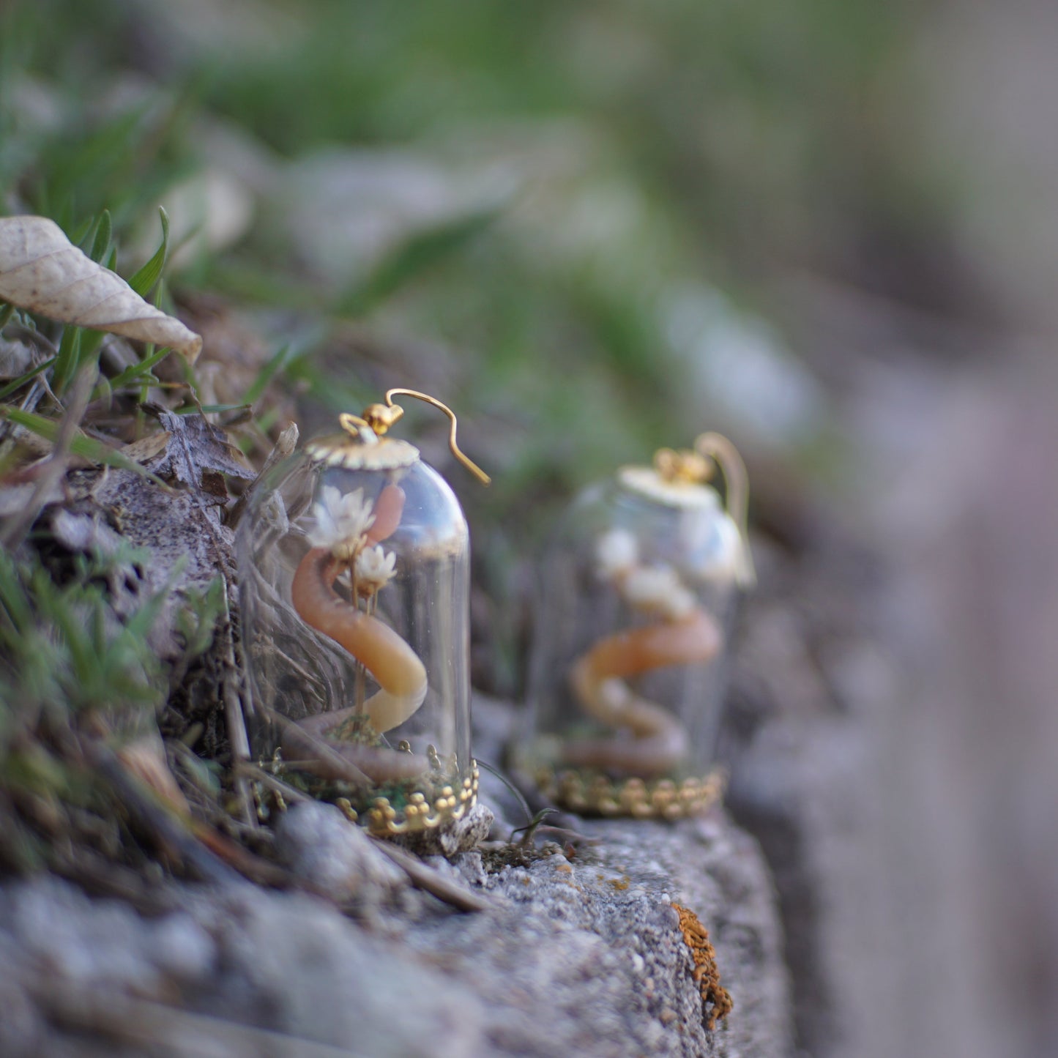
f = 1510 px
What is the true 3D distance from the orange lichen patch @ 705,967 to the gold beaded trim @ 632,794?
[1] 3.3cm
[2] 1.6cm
1
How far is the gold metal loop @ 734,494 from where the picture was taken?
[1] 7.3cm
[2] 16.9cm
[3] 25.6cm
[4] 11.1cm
2
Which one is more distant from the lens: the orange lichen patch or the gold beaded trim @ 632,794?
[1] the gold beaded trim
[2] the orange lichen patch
1
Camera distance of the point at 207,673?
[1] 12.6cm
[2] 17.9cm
1
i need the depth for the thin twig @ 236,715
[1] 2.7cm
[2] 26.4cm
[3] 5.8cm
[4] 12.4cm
4
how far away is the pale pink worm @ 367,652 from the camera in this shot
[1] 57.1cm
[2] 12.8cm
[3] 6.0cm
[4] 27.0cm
2
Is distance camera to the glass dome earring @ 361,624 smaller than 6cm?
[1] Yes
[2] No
2
